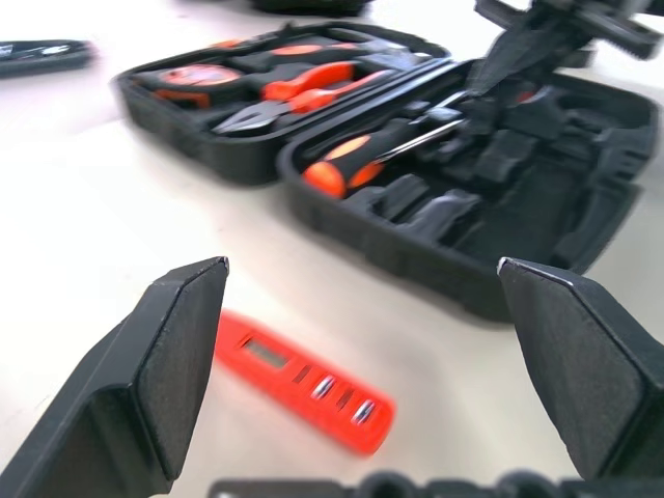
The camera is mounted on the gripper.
Please report the distance between the lens and the spot at (508, 260). (Unit: mm) Just the number. -> 101
Report the depth value at the slim orange tester pen at pixel (301, 381). (Unit: mm) Just the number. -> 126
Which one is deeper in the image, the spot at (463, 391) or the spot at (375, 275)? -> spot at (375, 275)
Which has more distance from the camera: the spot at (509, 213) or the spot at (192, 370)? -> spot at (509, 213)
From the camera, how far is the spot at (275, 382)? (Unit: mm) Just the number. -> 127
How far from the camera would you say the spot at (648, 347) is? (Unit: mm) Just the number. -> 62
What's the 3D distance the slim orange tester pen at pixel (301, 381) to the spot at (508, 260)? (Unit: mm) Just the number. -> 69
